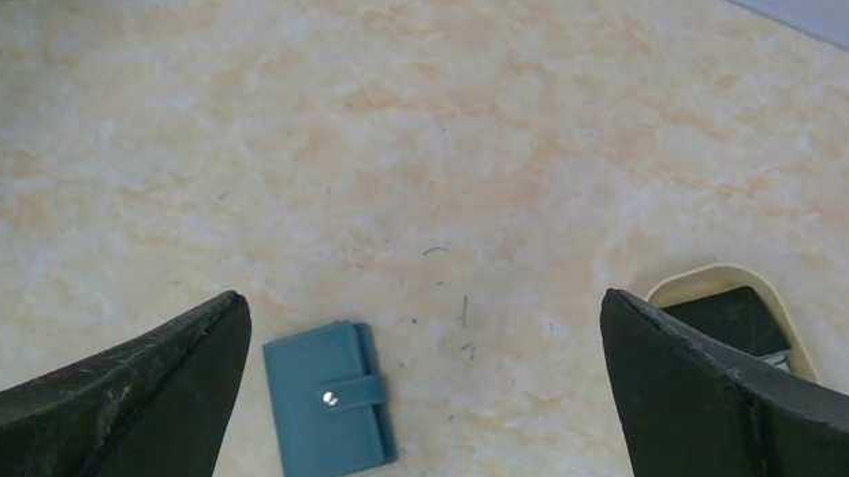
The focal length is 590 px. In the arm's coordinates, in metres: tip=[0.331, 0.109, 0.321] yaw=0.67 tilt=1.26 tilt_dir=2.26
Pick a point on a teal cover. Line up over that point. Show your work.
Teal cover: pixel (326, 380)
Spot straight below the gripper: (450, 409)
Offset right in the image: about -0.090 m
Offset up in the image: about 0.017 m
Image right, in the arm's axes = (cos(yaw), sin(yaw)) = (cos(0.67), sin(0.67)) = (0.784, 0.621)
Image up, in the arm's axes = (-sin(yaw), cos(yaw)) = (-0.621, 0.784)
Move = offset right * image right + offset up * image up = -0.090 * (0.784, 0.621) + 0.017 * (-0.621, 0.784) = (-0.081, -0.043) m
Goal = tip + move = (0.331, 0.109) + (-0.081, -0.043) = (0.250, 0.066) m
Distance to move = sqrt((-0.081)^2 + (-0.043)^2) = 0.092 m
Lined up before the move (within 0.02 m)? 0.092 >= 0.02, so no
